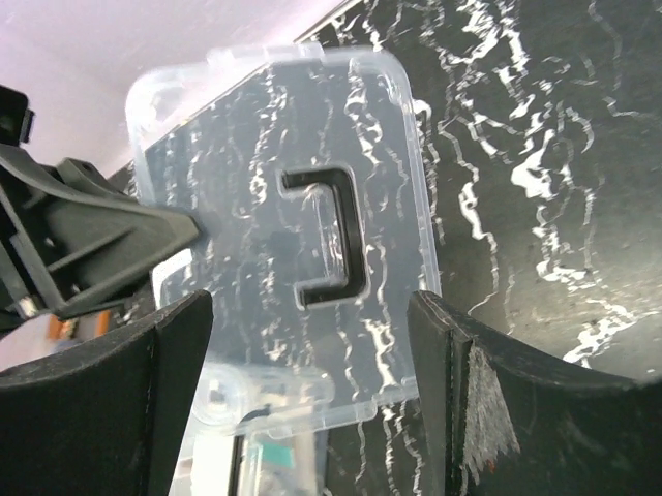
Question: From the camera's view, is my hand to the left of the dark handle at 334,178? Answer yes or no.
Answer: Yes

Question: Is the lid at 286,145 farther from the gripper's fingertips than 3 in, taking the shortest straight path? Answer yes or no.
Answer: Yes

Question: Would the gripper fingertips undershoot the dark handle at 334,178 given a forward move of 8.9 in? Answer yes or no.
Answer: No

